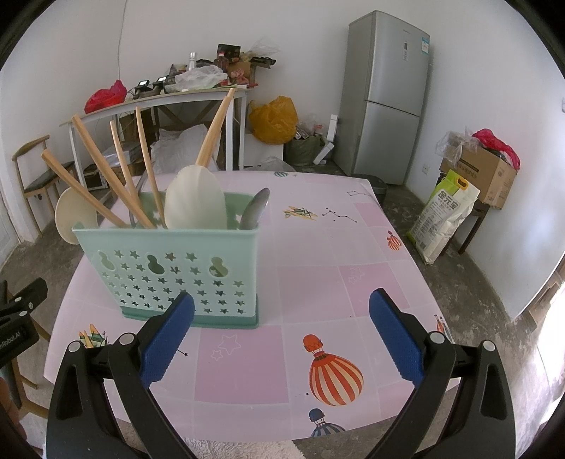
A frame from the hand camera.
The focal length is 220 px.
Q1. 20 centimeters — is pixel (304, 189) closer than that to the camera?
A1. no

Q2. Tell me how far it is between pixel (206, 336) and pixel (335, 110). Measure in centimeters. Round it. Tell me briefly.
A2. Going straight from pixel (206, 336) to pixel (335, 110) covers 229 centimeters.

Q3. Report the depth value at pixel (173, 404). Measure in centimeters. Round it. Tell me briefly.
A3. Measured from the camera, pixel (173, 404) is 15 centimeters away.

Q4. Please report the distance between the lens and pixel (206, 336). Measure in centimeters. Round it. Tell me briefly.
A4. Relative to the camera, pixel (206, 336) sits at a depth of 22 centimeters.

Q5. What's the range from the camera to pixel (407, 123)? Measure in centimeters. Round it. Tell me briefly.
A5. The distance from the camera to pixel (407, 123) is 150 centimeters.

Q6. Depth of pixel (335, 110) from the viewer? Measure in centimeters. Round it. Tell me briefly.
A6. In this image, the depth of pixel (335, 110) is roughly 193 centimeters.

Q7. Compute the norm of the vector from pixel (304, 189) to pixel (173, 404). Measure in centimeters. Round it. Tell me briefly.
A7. Pixel (173, 404) lies at a distance from pixel (304, 189) of about 51 centimeters.

